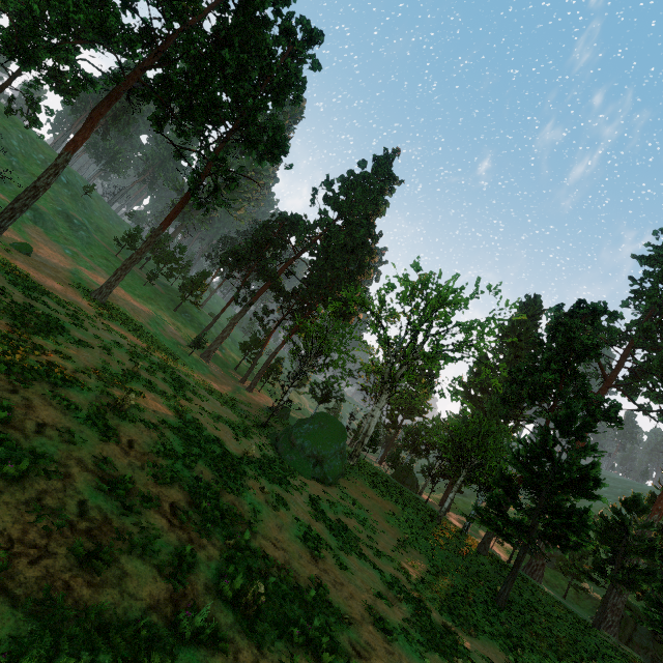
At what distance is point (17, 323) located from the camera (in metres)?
14.1

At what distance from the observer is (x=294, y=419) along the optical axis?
4678cm

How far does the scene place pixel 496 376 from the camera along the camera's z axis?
56875mm

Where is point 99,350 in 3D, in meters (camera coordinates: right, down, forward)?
(-13.06, 1.08, 18.70)

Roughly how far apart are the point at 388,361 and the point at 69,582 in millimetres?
30778

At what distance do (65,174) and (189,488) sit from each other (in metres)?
73.6

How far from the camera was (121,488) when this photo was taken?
29.8 feet

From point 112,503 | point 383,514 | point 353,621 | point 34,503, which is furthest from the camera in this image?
point 383,514

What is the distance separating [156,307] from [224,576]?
46390mm

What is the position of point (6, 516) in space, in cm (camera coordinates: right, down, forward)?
(-591, 336, 603)

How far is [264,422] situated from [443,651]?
2443cm

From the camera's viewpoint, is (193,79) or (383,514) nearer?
(383,514)

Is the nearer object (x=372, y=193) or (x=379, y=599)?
(x=379, y=599)

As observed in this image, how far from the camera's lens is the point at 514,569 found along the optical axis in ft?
69.9

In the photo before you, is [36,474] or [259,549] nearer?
[36,474]

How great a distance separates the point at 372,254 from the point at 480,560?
3636cm

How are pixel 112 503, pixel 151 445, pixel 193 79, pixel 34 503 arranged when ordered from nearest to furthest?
pixel 34 503 < pixel 112 503 < pixel 151 445 < pixel 193 79

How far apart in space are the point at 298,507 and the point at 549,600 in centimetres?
2243

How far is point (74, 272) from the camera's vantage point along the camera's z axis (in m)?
33.8

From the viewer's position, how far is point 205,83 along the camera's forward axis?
26.4 m

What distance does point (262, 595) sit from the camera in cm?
891

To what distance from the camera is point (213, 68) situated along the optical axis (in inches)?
1153

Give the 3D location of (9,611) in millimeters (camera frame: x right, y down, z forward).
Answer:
(-4590, 3999, 4730)
